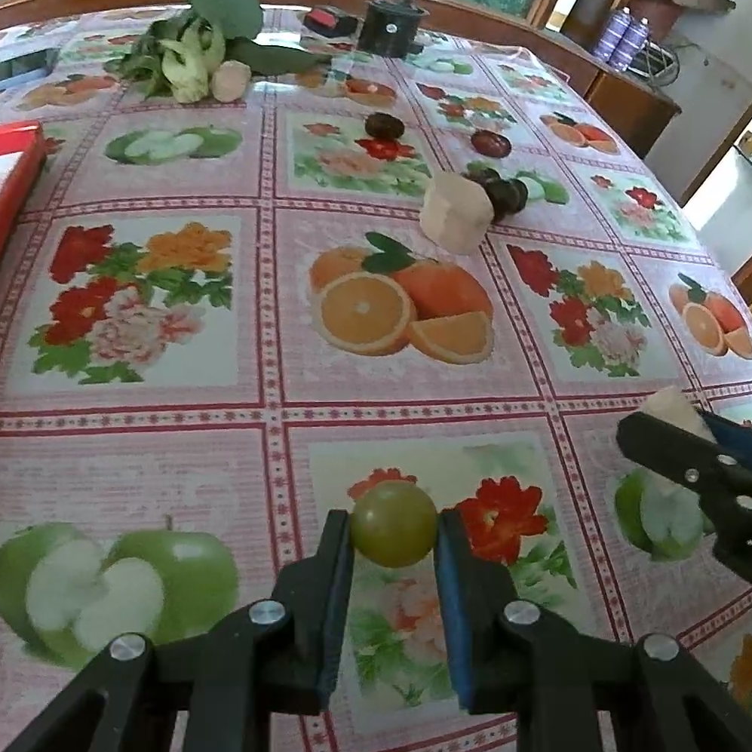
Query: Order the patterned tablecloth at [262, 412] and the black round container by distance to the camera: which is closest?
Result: the patterned tablecloth
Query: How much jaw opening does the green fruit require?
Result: 21 mm
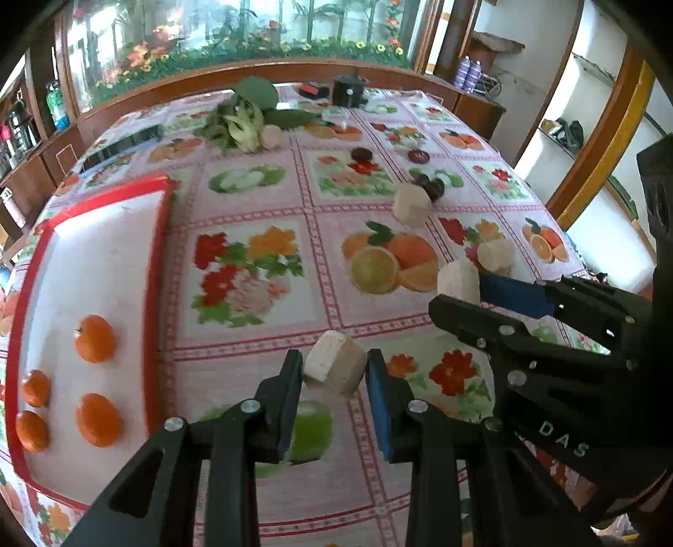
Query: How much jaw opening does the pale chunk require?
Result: 25 mm
